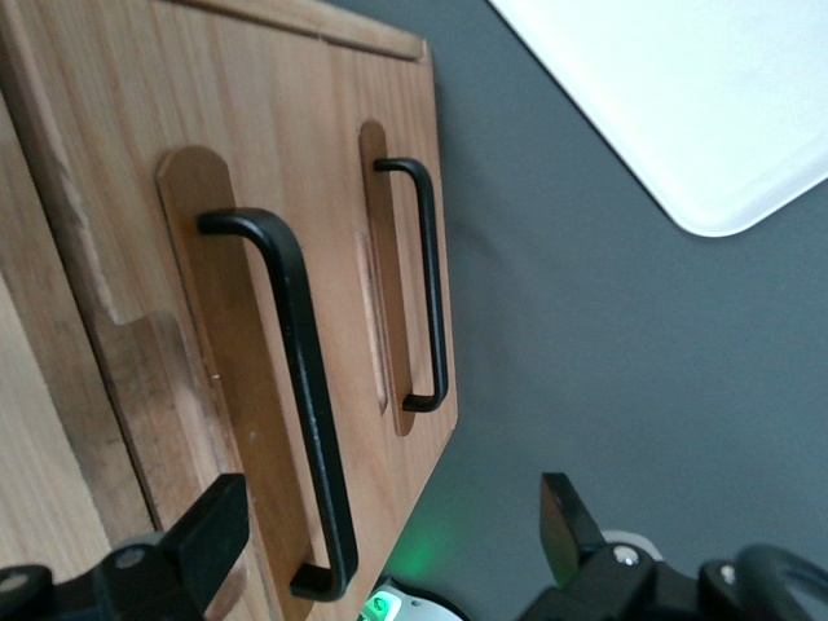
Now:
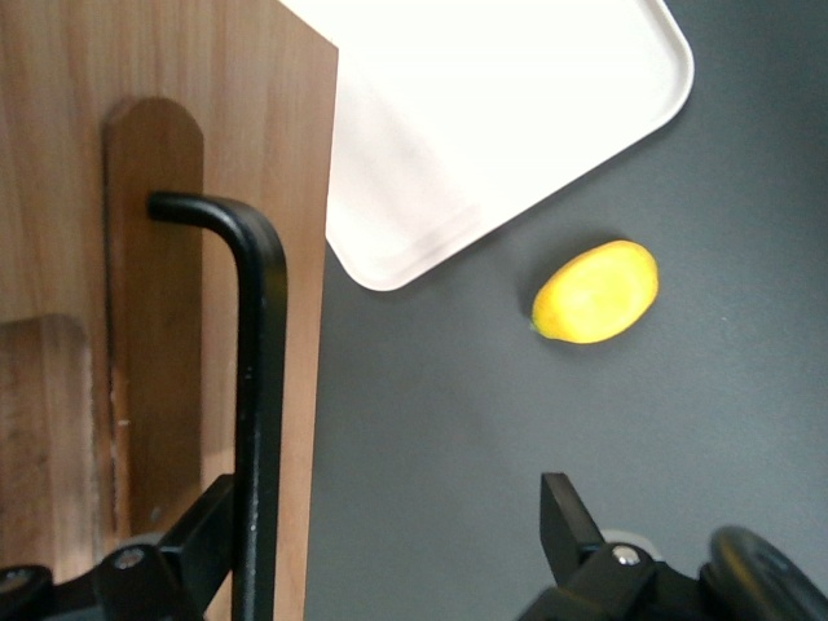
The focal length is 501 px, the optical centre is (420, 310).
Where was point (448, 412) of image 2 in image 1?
[795, 354]
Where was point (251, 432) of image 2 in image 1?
moved
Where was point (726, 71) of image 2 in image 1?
out of view
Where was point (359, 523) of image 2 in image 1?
[680, 475]
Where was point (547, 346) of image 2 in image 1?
out of view
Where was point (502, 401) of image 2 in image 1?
out of view
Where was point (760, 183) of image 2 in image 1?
out of view
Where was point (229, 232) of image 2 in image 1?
moved
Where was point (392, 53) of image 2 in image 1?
out of view
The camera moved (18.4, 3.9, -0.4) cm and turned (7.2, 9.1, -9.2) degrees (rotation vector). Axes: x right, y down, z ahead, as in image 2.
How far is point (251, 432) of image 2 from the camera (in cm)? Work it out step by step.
In image 1: it moved, so can't triangulate
Estimated depth ≈ 11.7 cm
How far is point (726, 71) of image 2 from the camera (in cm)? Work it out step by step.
In image 1: out of view, so can't triangulate
Estimated depth ≈ 30.8 cm
